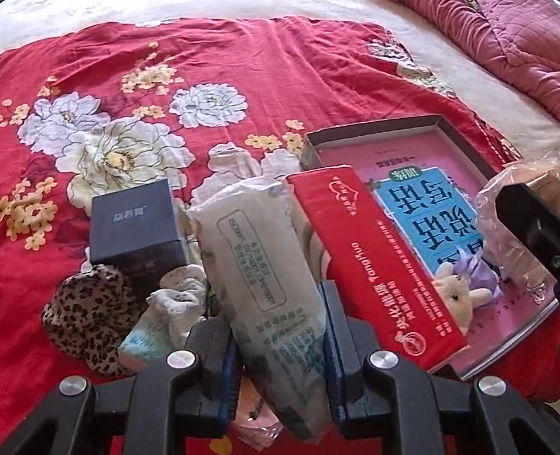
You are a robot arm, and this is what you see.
Judging by eye, the red flowered blanket seen at (54, 141) is 39.1 cm from the camera.
The offset in depth of the point at (332, 104) relative to the red tissue pack seen at (370, 269) is 24.8 cm.
Ranking the leopard-print cloth seen at (89, 310) and the small plush bunny seen at (458, 293) by depth, the farther comes out as the small plush bunny.
In the real scene, the red tissue pack seen at (370, 269) and the small plush bunny seen at (458, 293) are separated by 10.8 cm, point to point.
Along the optical axis, the dark blue box seen at (136, 223) is offset behind the point at (140, 415) by 20.0 cm.
Taking the point at (556, 395) as the reference, the point at (337, 40) is farther away by 34.4 cm.
